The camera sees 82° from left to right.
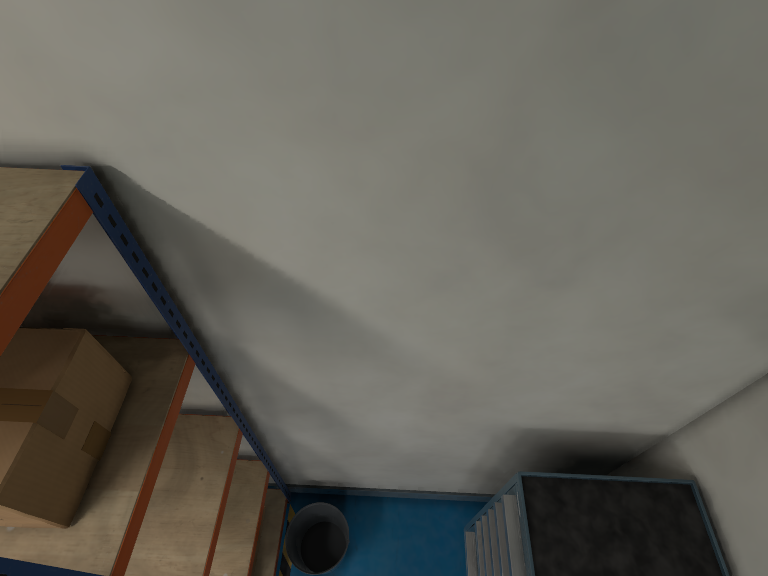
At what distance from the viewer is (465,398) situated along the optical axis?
113.5 centimetres

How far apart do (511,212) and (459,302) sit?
0.226 meters

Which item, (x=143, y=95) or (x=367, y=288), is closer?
(x=143, y=95)

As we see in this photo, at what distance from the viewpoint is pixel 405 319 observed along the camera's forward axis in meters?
0.853

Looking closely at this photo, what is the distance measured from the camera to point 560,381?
1.036m

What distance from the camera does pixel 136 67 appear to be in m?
0.480

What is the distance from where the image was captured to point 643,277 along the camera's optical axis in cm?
72.5

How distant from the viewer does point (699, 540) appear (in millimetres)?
1067

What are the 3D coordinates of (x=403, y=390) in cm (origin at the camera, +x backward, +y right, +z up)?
(-111.2, 4.9, -25.9)

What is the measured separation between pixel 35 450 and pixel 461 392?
0.842 m

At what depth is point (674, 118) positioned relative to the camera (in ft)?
1.644

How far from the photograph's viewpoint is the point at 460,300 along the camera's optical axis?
2.613ft

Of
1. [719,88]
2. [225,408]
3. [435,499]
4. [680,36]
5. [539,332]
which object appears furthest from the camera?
[435,499]

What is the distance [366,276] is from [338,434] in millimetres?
810

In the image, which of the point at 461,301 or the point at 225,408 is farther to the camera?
the point at 225,408

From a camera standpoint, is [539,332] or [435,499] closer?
[539,332]

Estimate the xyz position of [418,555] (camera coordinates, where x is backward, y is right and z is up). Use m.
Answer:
(-1.861, 0.146, -1.132)

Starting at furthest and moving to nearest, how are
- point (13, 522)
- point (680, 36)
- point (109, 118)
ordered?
1. point (13, 522)
2. point (109, 118)
3. point (680, 36)

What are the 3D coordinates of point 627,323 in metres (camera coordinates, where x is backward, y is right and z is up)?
(-0.833, 0.461, -0.067)

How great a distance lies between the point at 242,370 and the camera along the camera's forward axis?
105.9 cm

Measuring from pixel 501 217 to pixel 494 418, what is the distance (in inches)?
30.51

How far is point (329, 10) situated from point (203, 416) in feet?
3.684

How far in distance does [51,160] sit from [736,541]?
1540 mm
